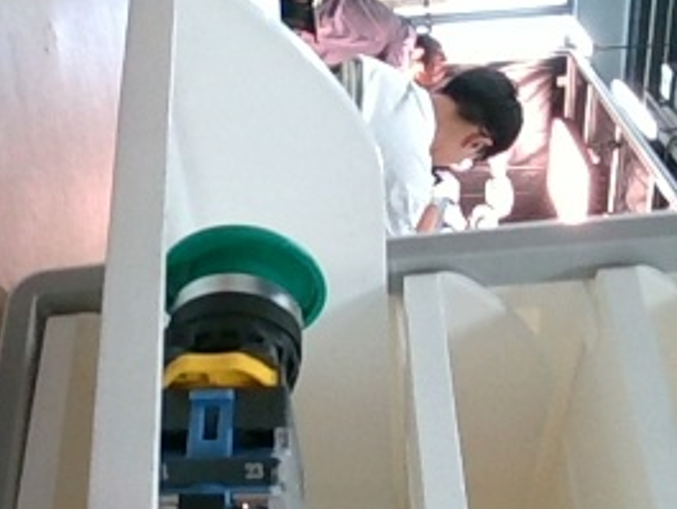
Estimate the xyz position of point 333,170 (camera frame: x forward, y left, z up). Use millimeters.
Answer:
(313, 2, 26)

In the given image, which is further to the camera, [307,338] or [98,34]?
[98,34]

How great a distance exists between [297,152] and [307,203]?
0.020 meters

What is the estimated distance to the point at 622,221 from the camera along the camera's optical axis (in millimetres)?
354

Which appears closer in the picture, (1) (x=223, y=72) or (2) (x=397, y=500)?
(1) (x=223, y=72)

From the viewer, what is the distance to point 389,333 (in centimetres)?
34.5

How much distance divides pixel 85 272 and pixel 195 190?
0.104 m

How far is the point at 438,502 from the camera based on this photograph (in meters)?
0.300

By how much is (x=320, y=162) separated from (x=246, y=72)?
46mm

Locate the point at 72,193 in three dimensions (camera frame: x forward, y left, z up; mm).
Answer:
(450, 123, 29)

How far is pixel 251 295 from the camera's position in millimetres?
222

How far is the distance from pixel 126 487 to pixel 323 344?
0.179 m

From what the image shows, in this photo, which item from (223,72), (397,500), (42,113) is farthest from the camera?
(42,113)

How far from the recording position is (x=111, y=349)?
181 mm

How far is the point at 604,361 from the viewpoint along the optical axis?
0.347 m

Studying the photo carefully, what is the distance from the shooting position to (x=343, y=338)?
1.120 ft

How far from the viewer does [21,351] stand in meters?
0.338

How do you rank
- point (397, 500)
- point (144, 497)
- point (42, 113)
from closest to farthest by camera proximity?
point (144, 497) < point (397, 500) < point (42, 113)

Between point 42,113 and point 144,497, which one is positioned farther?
point 42,113

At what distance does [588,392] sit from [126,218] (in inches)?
8.31

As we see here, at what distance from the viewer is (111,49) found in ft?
1.730

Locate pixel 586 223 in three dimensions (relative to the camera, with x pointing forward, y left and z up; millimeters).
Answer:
(354, -82, 10)
